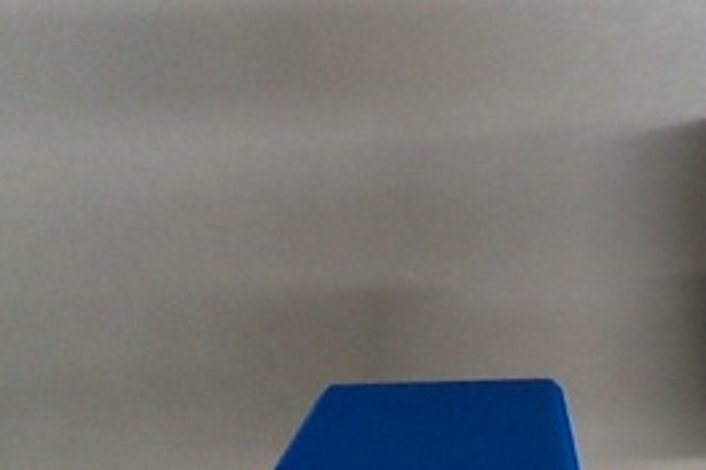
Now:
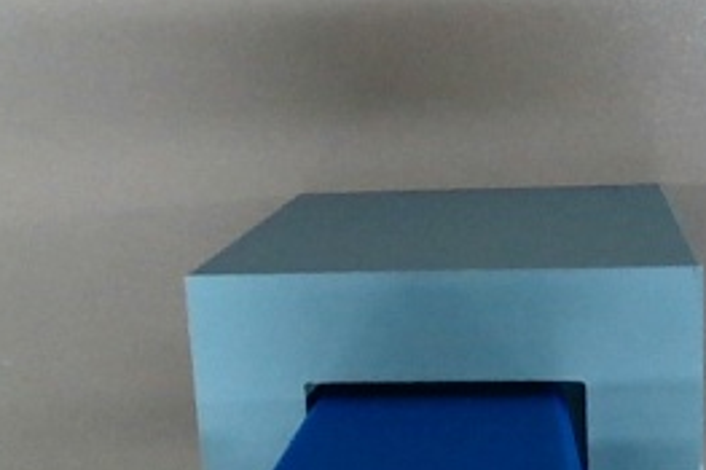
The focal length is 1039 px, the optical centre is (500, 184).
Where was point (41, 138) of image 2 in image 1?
[470, 53]
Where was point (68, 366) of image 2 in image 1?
[474, 273]
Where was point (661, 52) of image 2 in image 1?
out of view
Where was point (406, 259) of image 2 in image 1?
out of view
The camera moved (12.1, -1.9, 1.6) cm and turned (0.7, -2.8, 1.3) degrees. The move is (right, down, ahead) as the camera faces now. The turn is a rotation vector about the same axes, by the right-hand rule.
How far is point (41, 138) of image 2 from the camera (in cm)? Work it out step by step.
Same point in image 1: (470, 53)
Lens distortion: small
Corrected for the turn = (470, 53) rotated by (-0.7, 2.8, -1.3) degrees = (518, 66)
Shift in x = 518 - 41 = 477 px
Pixels from centre = 518 - 500 = 18 px
Depth = (focal length * move right - pixels from centre * move ahead) / shift = (1039 * 12.1 - 18 * 1.6) / 477 = (12571.9 - 28.8) / 477 = 12543.1 / 477 = 26.3 cm
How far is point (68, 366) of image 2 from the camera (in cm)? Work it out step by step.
Same point in image 1: (474, 273)
Lens distortion: small
Corrected for the turn = (474, 273) rotated by (-0.7, 2.8, -1.3) degrees = (527, 286)
Shift in x = 527 - 68 = 459 px
Pixels from centre = 527 - 500 = 27 px
Depth = (focal length * move right - pixels from centre * move ahead) / shift = (1039 * 12.1 - 27 * 1.6) / 459 = (12571.9 - 43.2) / 459 = 12528.7 / 459 = 27.3 cm
